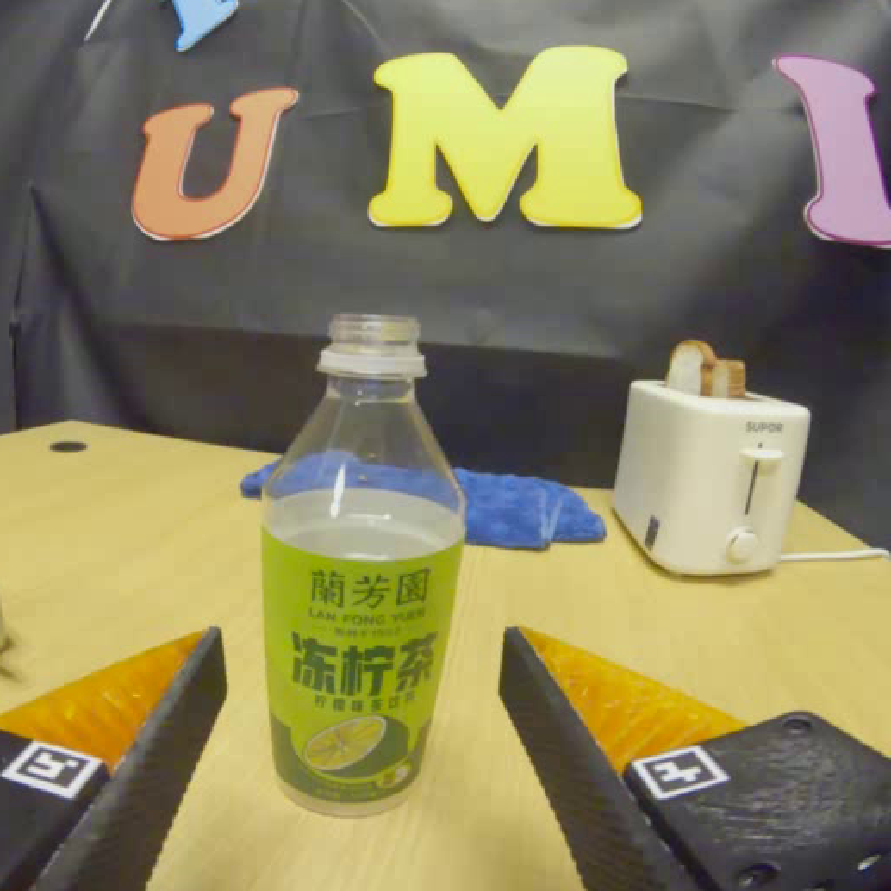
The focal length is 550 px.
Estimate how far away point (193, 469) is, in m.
0.658
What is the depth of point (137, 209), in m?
0.871
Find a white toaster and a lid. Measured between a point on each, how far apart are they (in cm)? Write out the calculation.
White toaster: pixel (707, 474), depth ≈ 36.4 cm
Lid: pixel (371, 350), depth ≈ 14.6 cm
Difference in the image plane ≈ 26.9 cm
Depth difference = 36.4 - 14.6 = 21.8 cm
Straight-line distance = sqrt(difference in the image plane^2 + depth difference^2) = sqrt(26.9^2 + 21.8^2) = 34.6 cm
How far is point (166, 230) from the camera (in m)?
0.841
